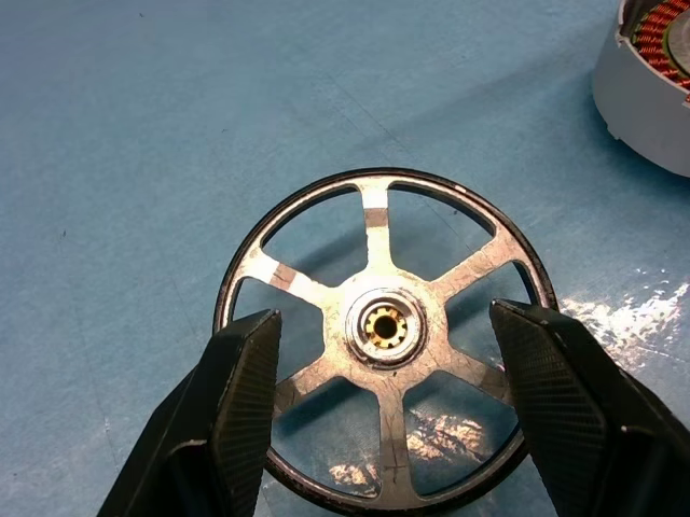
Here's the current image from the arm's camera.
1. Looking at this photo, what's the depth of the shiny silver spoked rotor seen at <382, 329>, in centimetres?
10.2 cm
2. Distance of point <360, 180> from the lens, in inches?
4.5 in
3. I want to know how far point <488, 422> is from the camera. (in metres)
0.114 m
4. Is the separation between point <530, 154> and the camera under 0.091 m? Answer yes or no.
No
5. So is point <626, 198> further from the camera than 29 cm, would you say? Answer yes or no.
No
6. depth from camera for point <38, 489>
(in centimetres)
13.4 cm
